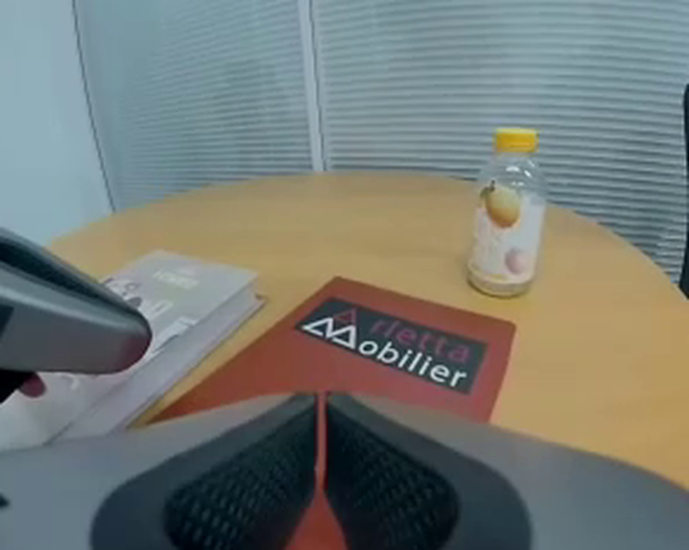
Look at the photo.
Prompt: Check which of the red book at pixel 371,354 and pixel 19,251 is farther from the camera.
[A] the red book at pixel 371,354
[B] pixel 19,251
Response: [A] the red book at pixel 371,354

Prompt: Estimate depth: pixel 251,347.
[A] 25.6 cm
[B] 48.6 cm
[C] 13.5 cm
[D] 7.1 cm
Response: [A] 25.6 cm

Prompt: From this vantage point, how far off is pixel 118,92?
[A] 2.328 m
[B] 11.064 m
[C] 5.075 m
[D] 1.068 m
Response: [D] 1.068 m

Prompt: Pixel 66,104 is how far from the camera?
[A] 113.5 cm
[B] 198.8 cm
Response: [A] 113.5 cm

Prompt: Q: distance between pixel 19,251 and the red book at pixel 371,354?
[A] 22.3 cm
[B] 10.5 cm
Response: [A] 22.3 cm

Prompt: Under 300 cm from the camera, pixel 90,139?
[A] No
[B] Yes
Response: [B] Yes

